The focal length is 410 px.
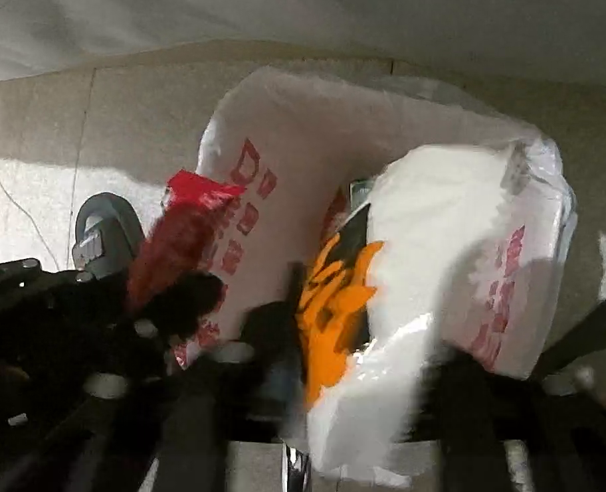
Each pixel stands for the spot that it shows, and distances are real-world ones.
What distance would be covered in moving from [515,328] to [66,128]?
2.333ft

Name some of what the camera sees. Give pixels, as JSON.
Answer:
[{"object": "red wrapper", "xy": [181, 228]}]

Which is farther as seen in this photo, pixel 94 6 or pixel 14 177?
pixel 14 177

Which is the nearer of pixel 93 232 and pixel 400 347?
pixel 400 347

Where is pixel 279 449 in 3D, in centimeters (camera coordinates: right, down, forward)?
(-3.6, 28.1, 51.1)

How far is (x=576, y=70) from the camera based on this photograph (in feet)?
0.639

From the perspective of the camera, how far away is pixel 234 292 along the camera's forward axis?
327 mm

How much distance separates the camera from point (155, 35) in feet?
0.849

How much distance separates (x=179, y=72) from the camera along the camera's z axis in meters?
0.525

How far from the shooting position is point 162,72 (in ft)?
1.754

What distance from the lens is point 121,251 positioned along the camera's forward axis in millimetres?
502

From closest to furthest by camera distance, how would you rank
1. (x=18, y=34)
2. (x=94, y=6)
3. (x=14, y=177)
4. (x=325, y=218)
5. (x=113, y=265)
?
(x=94, y=6) → (x=18, y=34) → (x=325, y=218) → (x=113, y=265) → (x=14, y=177)

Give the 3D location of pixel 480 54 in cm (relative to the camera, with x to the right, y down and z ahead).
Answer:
(10.5, -11.1, 20.7)

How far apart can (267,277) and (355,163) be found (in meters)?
0.140

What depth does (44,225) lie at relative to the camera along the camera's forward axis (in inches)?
25.17

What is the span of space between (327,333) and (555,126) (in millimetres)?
424

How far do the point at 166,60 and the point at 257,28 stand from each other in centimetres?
35.7

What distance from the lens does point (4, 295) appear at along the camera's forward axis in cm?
12.7
